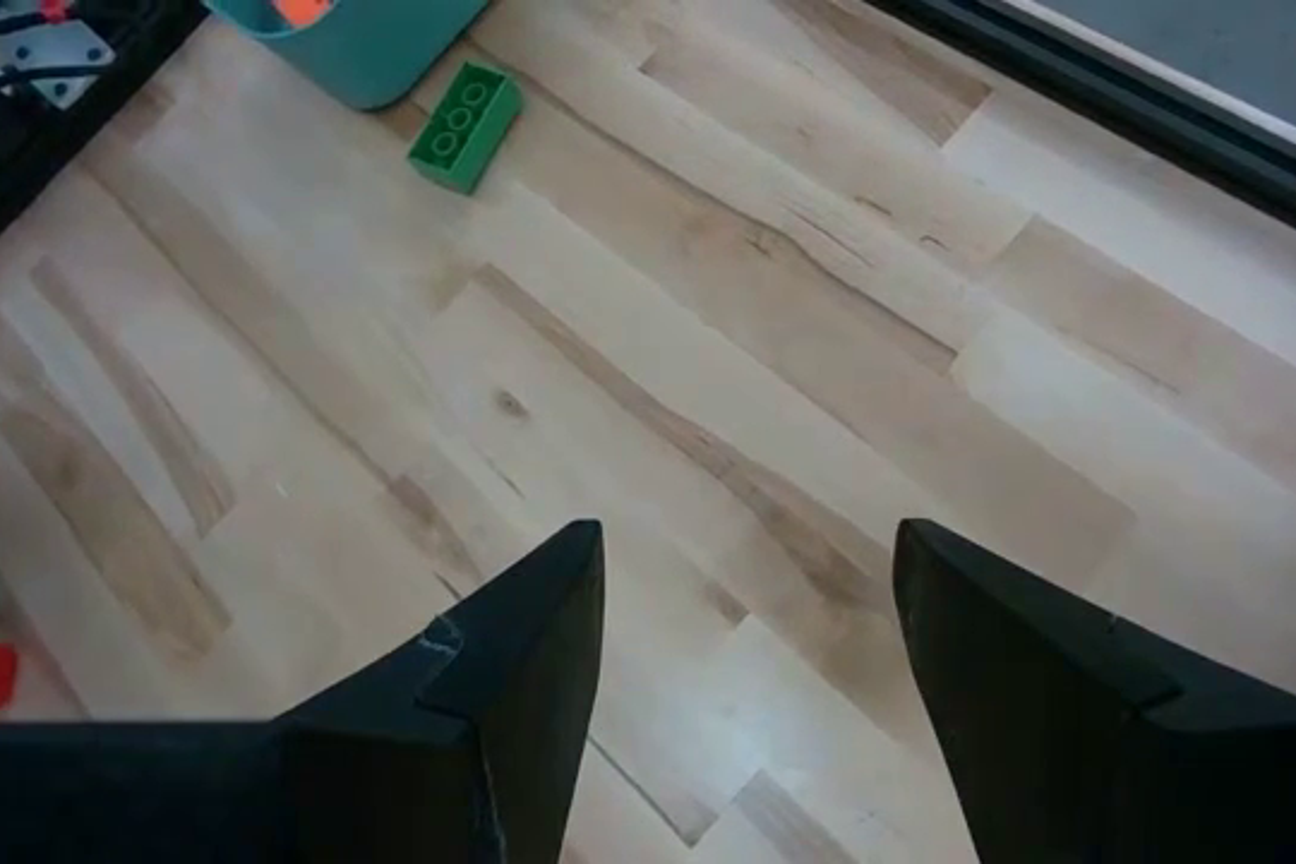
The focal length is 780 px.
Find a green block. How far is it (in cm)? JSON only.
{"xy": [454, 145], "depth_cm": 40.8}
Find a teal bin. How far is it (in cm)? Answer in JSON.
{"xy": [366, 51], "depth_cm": 40.9}
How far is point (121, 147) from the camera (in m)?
0.498
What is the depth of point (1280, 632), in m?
0.289
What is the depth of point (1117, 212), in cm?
34.5
